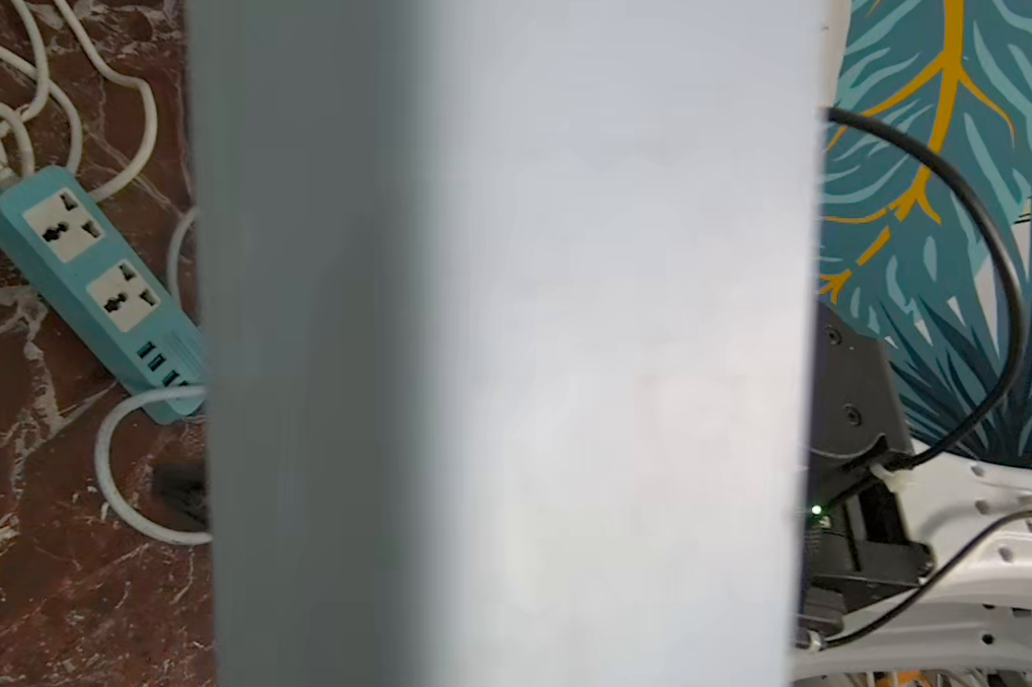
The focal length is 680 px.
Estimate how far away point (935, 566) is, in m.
0.284
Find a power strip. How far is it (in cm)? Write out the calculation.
Position in the image: (84, 268)
Edges: (65, 319), (139, 257)
Size in the image = sqrt((139 - 65)^2 + (319 - 257)^2) = 97 px
Real size ≈ 5.7 cm
Distance from the camera = focal length * real size / size in the image = 680 * 5.7 / 97 = 40.0 cm
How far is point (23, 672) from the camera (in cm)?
36.7
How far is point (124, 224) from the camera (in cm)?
49.2
